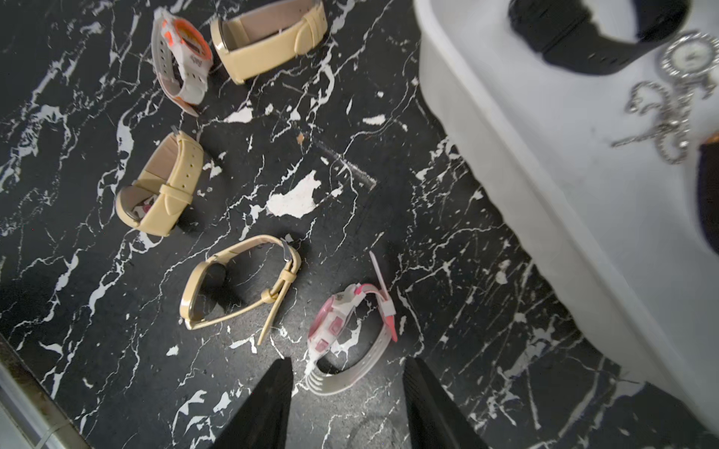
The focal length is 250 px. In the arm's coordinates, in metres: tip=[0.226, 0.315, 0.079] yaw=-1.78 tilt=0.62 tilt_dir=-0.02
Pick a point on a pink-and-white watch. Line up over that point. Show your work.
Pink-and-white watch: pixel (342, 323)
Spot straight below the gripper: (365, 327)
Error right in the image ≈ -0.010 m
Error up in the image ≈ 0.008 m
Image right, in the arm's axes = (cos(yaw), sin(yaw)) = (cos(-1.78), sin(-1.78)) = (-0.208, -0.978)
Image up, in the arm's axes = (-sin(yaw), cos(yaw)) = (0.978, -0.208)
Move = error right · image right + error up · image up = -0.010 · (-0.208, -0.978) + 0.008 · (0.978, -0.208) = (0.010, 0.008) m
Goal = tip + move = (0.226, 0.315) + (0.010, 0.008) = (0.236, 0.323) m
Length of the move = √(0.010² + 0.008²) = 0.013 m
Lined up before moving (within 0.02 m)? 0.013 < 0.02, so yes
